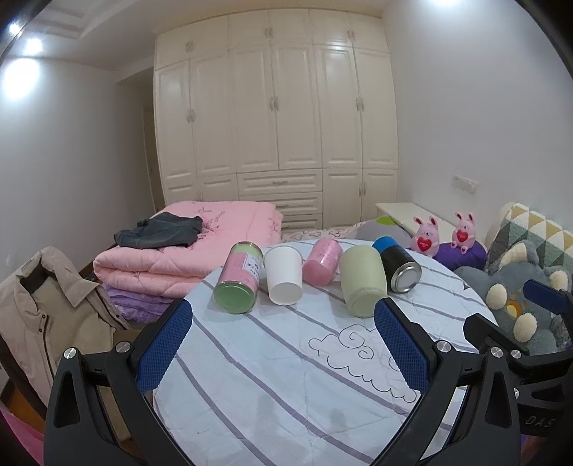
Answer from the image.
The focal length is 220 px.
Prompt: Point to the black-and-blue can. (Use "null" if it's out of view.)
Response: (398, 266)

